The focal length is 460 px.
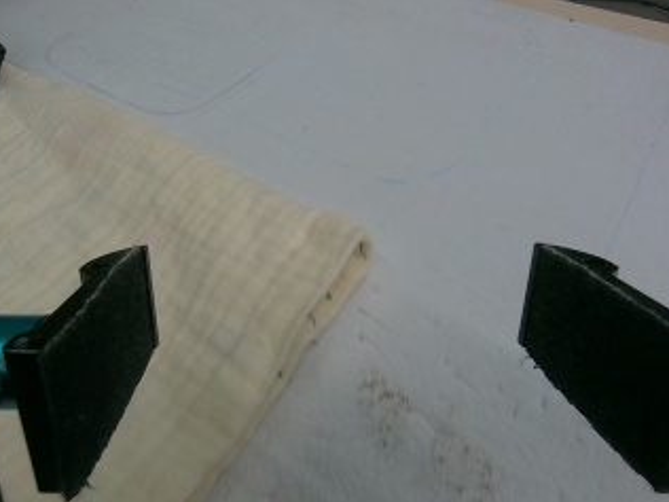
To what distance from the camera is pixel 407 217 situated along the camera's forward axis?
0.20 m

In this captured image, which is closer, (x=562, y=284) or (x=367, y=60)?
(x=562, y=284)

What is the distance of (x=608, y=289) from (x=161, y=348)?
136 millimetres

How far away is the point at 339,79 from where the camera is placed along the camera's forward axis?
0.881 feet

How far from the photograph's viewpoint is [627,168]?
0.22 metres

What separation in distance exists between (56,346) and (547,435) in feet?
0.46

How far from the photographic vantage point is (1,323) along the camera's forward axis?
0.07m

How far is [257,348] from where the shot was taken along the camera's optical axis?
16.1 centimetres

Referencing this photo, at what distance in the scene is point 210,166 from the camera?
216mm

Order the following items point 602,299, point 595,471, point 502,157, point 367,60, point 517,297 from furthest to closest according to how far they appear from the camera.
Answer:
point 367,60, point 502,157, point 517,297, point 595,471, point 602,299

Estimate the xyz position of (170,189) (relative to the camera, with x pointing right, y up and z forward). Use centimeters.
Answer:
(-7.7, 2.9, 21.0)

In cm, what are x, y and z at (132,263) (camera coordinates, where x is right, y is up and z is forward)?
(-4.2, -0.3, 9.1)

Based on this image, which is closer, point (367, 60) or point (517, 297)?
point (517, 297)

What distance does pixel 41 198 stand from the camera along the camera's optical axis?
8.09 inches

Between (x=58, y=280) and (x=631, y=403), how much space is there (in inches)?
7.37

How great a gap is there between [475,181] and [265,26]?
190mm

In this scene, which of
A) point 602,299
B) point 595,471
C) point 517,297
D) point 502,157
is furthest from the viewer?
point 502,157

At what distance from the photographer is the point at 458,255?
18.9 centimetres

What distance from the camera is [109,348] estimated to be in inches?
3.06

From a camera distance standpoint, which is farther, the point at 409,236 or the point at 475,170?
the point at 475,170

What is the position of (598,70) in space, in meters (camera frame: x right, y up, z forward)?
(0.148, 0.102, 0.275)

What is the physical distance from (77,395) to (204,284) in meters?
0.11
